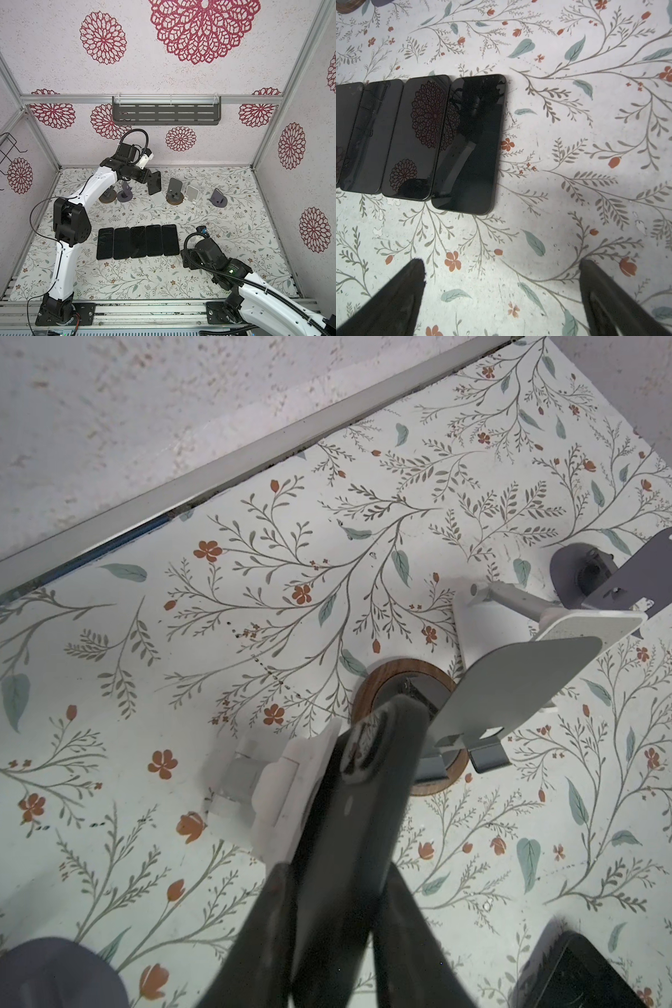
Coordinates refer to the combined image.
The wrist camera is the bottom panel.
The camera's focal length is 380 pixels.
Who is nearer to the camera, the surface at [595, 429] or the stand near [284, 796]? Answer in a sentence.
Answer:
Checking the surface at [595, 429] against the stand near [284, 796], the one with less depth is the stand near [284, 796].
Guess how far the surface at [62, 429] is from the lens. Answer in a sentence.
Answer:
As far as I can tell, the surface at [62, 429] is 23.9 cm from the camera.
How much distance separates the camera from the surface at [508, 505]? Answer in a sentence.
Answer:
As far as I can tell, the surface at [508, 505] is 36.2 cm from the camera.
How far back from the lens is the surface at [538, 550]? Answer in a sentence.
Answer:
The camera is separated from the surface at [538, 550] by 35.4 cm.
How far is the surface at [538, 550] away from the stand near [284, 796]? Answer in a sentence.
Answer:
A straight line from the surface at [538, 550] to the stand near [284, 796] would be 33.3 cm long.
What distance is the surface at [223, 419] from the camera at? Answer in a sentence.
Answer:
From the viewpoint of this photo, the surface at [223, 419] is 31.4 cm away.
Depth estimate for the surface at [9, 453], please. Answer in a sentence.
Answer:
The camera sees the surface at [9, 453] at a depth of 22.8 cm.
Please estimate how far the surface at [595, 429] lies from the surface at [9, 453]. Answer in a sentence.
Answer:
The vector from the surface at [595, 429] to the surface at [9, 453] has a length of 54.9 cm.
